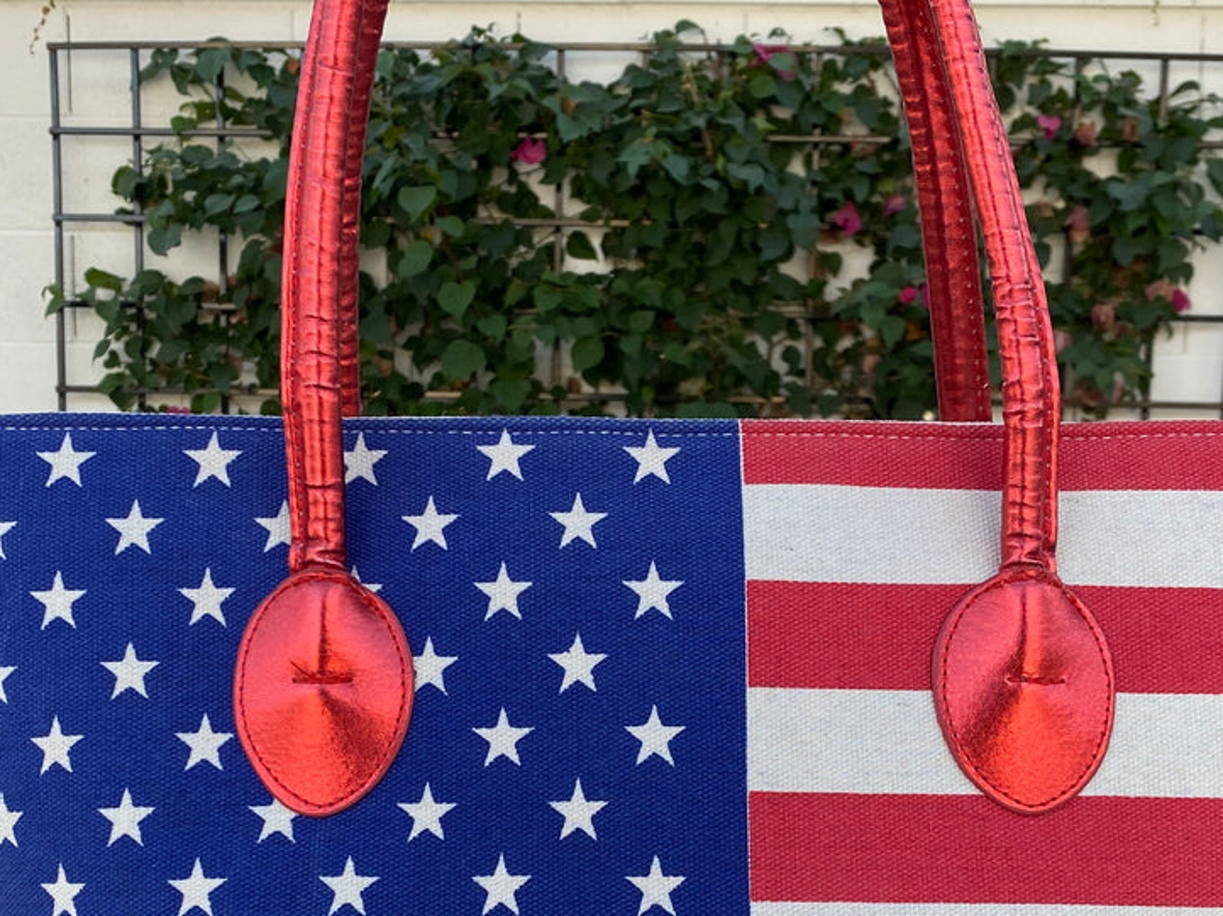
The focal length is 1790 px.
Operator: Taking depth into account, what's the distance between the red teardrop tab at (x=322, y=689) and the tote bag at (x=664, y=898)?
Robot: 5 in
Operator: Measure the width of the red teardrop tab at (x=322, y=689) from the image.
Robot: 2 in
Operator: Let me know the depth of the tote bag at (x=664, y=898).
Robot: 20 in
